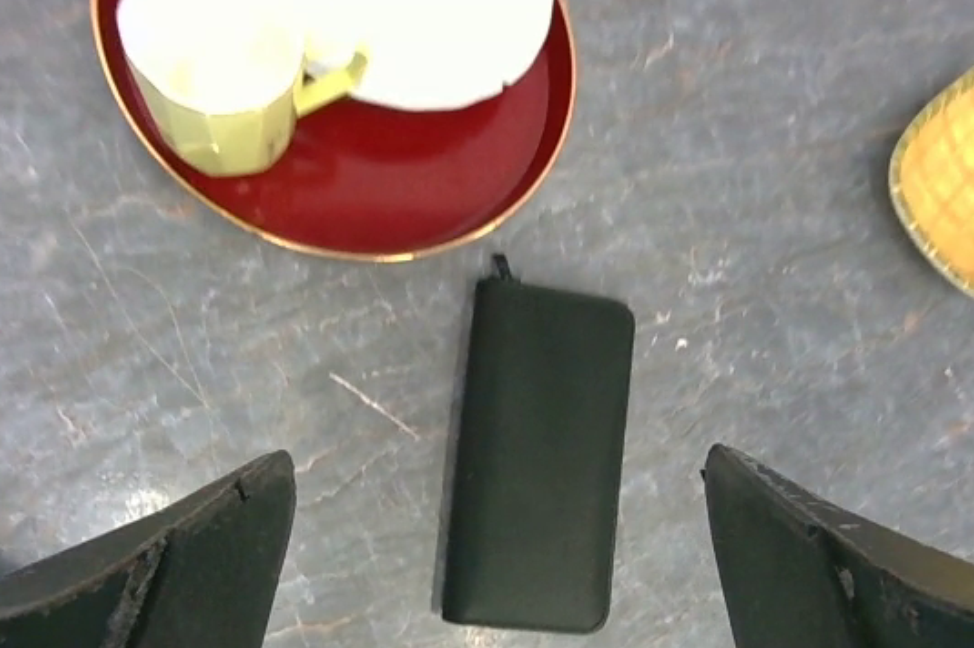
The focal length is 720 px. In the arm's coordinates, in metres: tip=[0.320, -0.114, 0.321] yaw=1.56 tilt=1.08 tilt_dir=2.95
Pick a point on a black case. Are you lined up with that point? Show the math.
Black case: at (547, 375)
Spot straight below the gripper: (349, 491)
Error right in the image ≈ 0.122 m
Error up in the image ≈ 0.074 m
Image right, in the arm's axes = (cos(yaw), sin(yaw)) = (cos(1.56), sin(1.56)) = (0.011, 1.000)
Image up, in the arm's axes = (-sin(yaw), cos(yaw)) = (-1.000, 0.011)
Move = error right × image right + error up × image up = 0.122 × (0.011, 1.000) + 0.074 × (-1.000, 0.011) = (-0.073, 0.123) m
Goal = tip + move = (0.320, -0.114) + (-0.073, 0.123) = (0.247, 0.009) m
Distance to move = √((-0.073)² + 0.123²) = 0.143 m
Lined up (within 0.02 m)? 0.143 ≥ 0.02, so no
